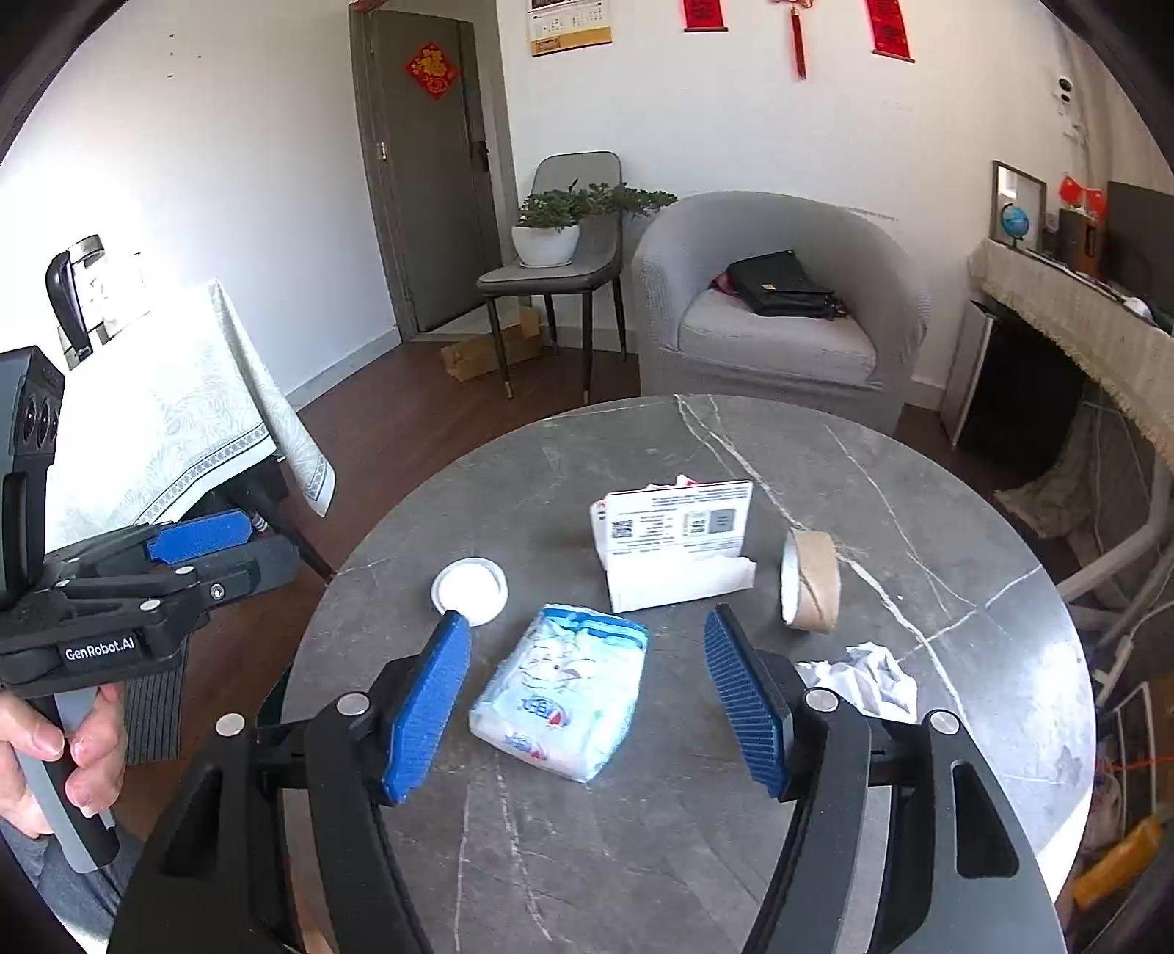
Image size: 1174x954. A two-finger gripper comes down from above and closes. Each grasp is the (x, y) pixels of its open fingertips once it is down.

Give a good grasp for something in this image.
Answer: [[594, 552], [762, 537]]

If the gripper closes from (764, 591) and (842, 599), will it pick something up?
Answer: Yes

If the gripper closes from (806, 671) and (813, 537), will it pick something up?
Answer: Yes

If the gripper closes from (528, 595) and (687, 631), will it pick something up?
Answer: No

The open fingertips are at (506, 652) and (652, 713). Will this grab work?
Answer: Yes

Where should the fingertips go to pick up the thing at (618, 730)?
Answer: [[489, 661], [660, 717]]

